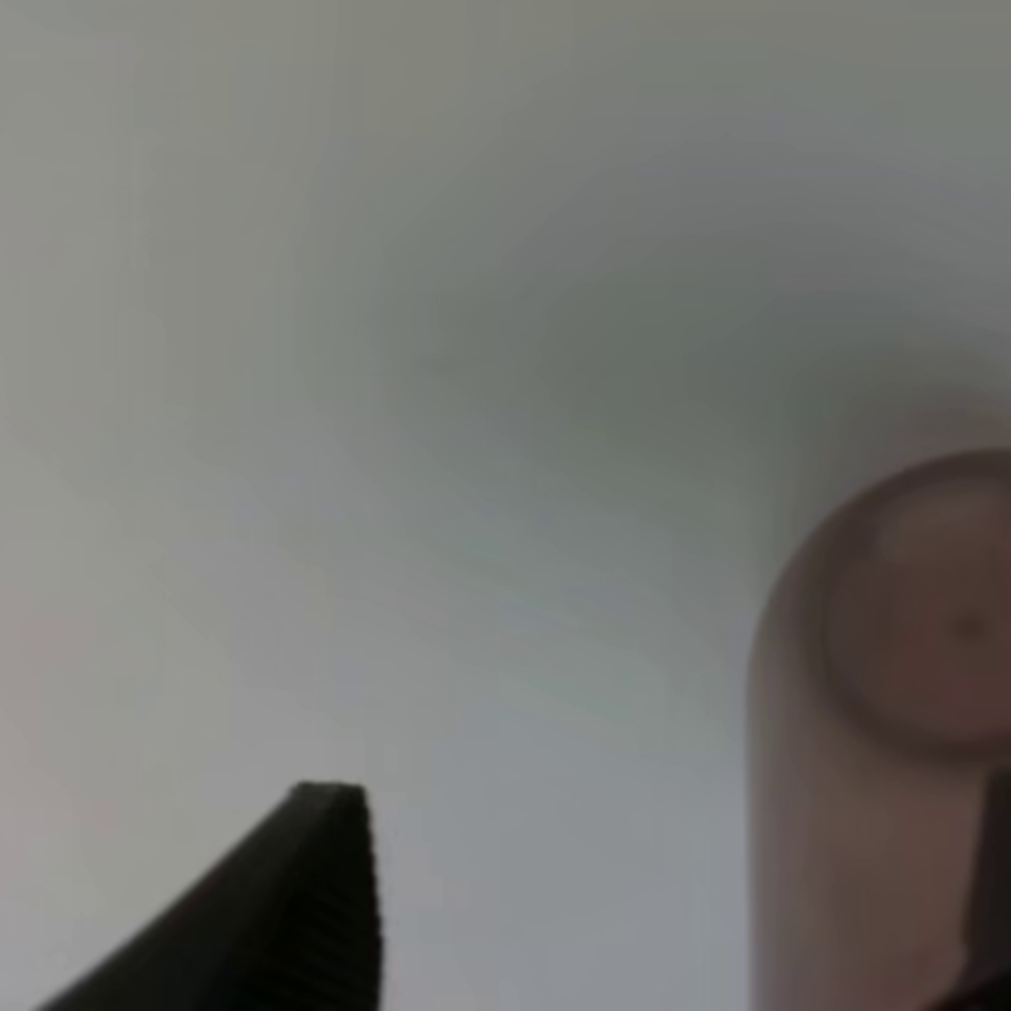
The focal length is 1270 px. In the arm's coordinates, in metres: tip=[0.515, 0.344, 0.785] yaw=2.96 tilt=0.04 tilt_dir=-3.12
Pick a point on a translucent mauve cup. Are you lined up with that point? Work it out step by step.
Translucent mauve cup: pixel (969, 656)
Spot straight below the gripper: (650, 544)
Offset right in the picture ≈ 0.046 m
Offset up in the picture ≈ -0.016 m
Picture right, in the arm's axes = (cos(yaw), sin(yaw)) = (cos(2.96), sin(2.96)) = (-0.984, 0.181)
Picture up, in the arm's axes = (-sin(yaw), cos(yaw)) = (-0.181, -0.984)
Move = offset right × picture right + offset up × picture up = 0.046 × (-0.984, 0.181) + (-0.016) × (-0.181, -0.984) = (-0.042, 0.024) m
Goal = tip + move = (0.515, 0.344) + (-0.042, 0.024) = (0.473, 0.368) m
Length of the move = √((-0.042)² + 0.024²) = 0.048 m
Lined up (within 0.02 m)? 0.048 ≥ 0.02, so no
